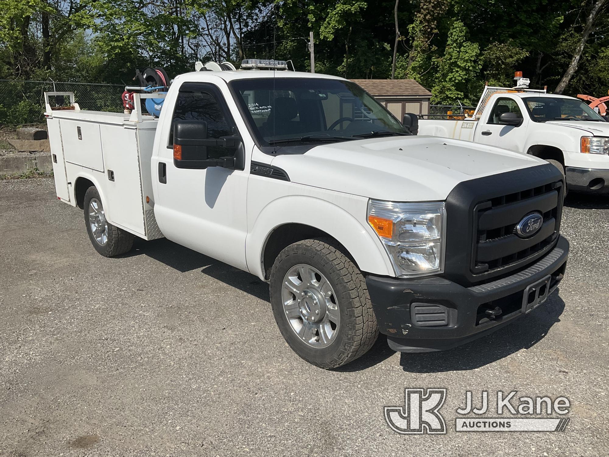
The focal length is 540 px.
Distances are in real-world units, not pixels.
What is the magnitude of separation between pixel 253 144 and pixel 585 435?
282 cm

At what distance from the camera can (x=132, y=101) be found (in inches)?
247

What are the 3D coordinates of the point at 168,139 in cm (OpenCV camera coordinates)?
(-121, -79, 481)

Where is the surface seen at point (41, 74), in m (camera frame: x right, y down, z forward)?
(-9.13, -5.35, 18.81)

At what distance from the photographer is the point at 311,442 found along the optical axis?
9.87 feet

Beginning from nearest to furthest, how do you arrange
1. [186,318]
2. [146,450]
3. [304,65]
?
[146,450] < [186,318] < [304,65]

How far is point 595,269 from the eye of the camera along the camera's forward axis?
5.75m

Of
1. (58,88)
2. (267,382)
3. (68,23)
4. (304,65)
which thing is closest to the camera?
(267,382)

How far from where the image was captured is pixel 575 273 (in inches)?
222

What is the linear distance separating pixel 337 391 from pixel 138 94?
134 inches

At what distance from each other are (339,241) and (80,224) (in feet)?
18.9

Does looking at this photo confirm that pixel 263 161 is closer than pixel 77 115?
Yes

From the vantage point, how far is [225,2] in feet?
78.0

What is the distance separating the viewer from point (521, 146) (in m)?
9.01

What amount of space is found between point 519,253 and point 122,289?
368cm

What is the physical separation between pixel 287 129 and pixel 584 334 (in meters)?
2.82

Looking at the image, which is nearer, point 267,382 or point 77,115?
point 267,382

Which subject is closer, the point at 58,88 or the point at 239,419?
the point at 239,419

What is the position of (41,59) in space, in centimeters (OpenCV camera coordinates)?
(-965, -619, 1992)

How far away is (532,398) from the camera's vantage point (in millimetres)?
3400

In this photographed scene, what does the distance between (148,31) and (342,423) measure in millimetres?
21473

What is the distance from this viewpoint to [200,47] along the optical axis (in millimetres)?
22422

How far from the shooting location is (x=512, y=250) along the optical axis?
11.1ft
